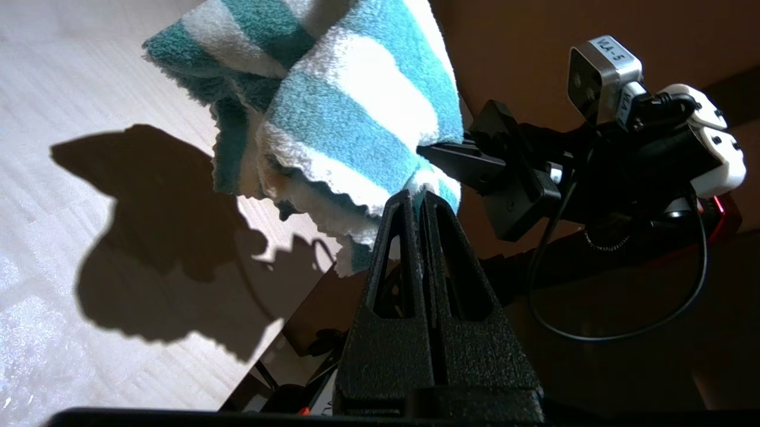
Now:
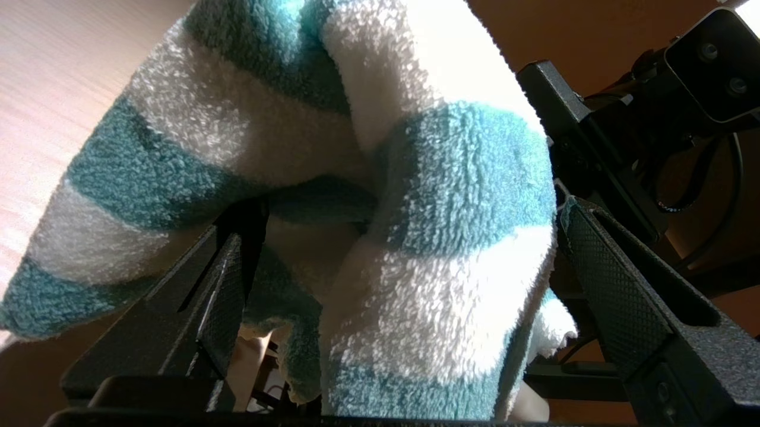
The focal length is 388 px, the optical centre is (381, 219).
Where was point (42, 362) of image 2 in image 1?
[114, 290]
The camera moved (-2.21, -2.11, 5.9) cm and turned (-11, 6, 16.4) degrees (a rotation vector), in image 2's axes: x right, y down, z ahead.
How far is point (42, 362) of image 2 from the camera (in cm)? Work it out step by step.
Match in image 1: (114, 290)
Lens distortion: small
Corrected for the turn = (114, 290) rotated by (11, -6, -16.4) degrees = (84, 299)
Parallax in y = 299 - 362 = -63 px
Pixels from centre = 299 - 219 = 80 px
Depth = (focal length * move down - pixels from centre * move ahead) / parallax = (388 * (-2.11) - 80 * 5.9) / (-63) = (-818.68 - 472) / (-63) = -1290.68 / (-63) = 20.5 cm
